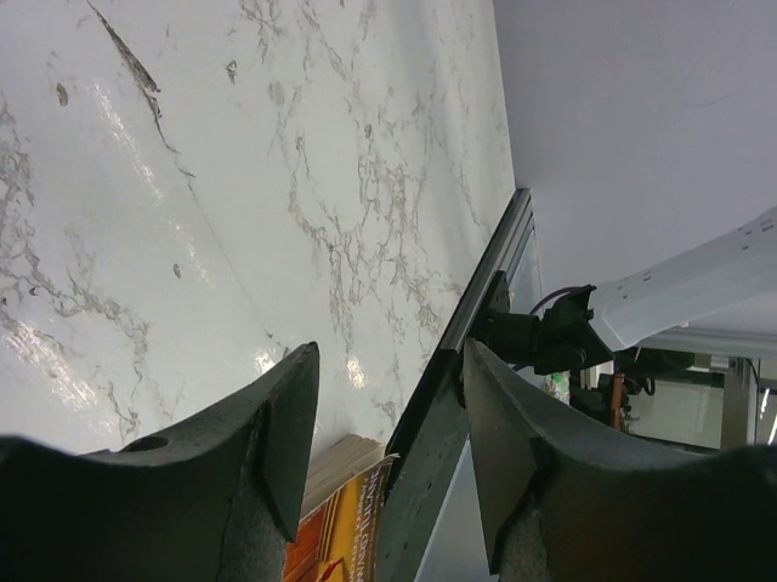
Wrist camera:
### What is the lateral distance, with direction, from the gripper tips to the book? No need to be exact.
Left by 37 mm.

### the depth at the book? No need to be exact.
295 mm.

